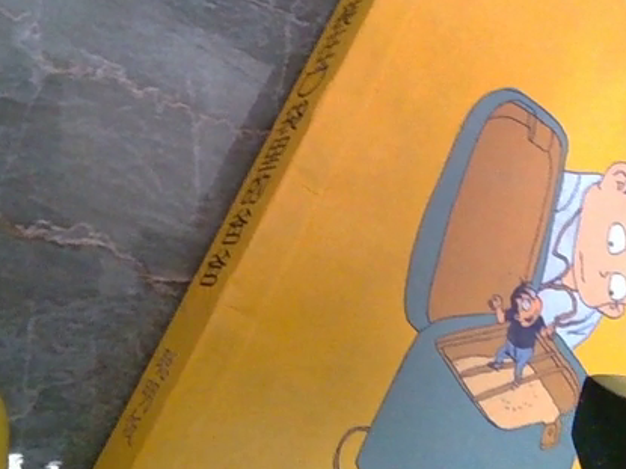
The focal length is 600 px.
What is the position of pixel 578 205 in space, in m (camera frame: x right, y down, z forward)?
(0.059, -0.007, 0.135)

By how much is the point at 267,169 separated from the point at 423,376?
51mm

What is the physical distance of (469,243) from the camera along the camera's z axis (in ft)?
0.39

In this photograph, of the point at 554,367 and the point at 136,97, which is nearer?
the point at 136,97

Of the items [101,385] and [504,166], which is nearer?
[101,385]

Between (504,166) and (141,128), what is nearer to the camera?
(141,128)

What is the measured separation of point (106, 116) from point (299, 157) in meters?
0.03

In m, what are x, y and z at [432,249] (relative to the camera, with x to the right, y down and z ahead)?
(0.022, 0.003, 0.114)

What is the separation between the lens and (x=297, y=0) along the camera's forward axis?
0.357 ft

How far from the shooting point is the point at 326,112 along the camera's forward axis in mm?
96

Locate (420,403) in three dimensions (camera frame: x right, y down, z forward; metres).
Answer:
(0.021, 0.033, 0.120)

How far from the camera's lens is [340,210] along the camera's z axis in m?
0.10

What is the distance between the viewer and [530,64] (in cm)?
12.2

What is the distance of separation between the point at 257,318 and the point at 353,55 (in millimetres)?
46

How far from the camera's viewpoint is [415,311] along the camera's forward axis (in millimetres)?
114

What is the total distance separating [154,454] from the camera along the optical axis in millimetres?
90

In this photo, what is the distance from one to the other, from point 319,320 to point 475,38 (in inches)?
2.42

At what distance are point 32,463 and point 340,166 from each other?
0.07 m

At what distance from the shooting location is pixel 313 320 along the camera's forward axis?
100 mm

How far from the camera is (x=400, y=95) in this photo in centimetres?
10.4

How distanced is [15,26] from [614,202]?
0.429 ft
